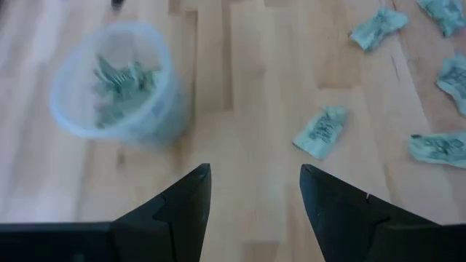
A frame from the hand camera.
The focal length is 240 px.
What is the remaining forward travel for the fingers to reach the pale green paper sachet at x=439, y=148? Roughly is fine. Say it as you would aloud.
eight centimetres

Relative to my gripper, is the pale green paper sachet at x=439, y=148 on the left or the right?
right

